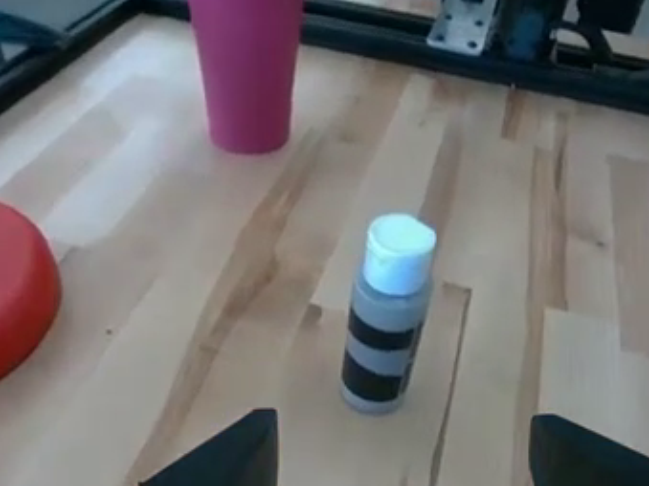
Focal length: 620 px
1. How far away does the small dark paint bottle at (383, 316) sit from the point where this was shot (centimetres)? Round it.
25
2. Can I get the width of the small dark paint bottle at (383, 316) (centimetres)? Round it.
3
